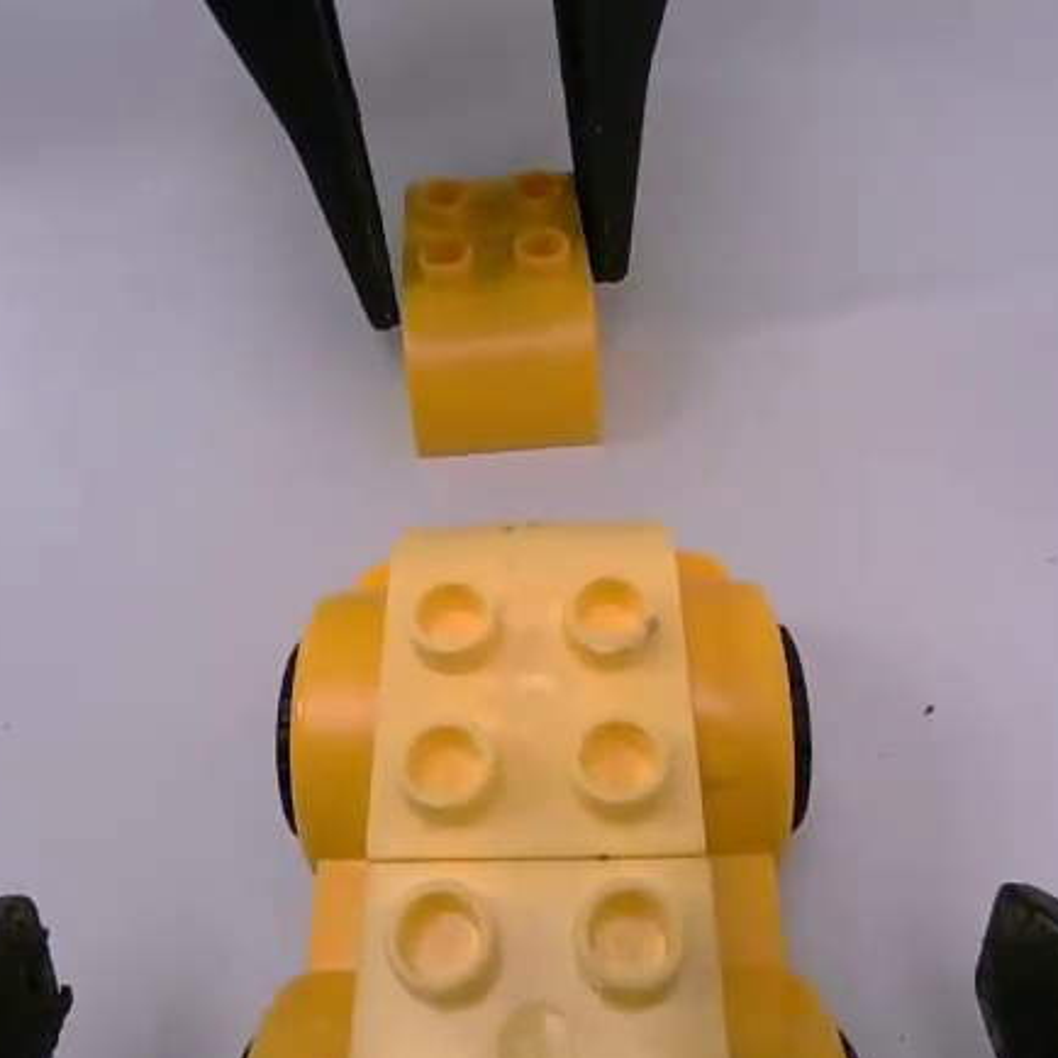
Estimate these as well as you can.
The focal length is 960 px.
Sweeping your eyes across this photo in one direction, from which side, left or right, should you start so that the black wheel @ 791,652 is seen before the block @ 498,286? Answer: right
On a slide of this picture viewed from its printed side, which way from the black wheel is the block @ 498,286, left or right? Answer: left
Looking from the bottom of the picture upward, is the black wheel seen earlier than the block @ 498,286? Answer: yes
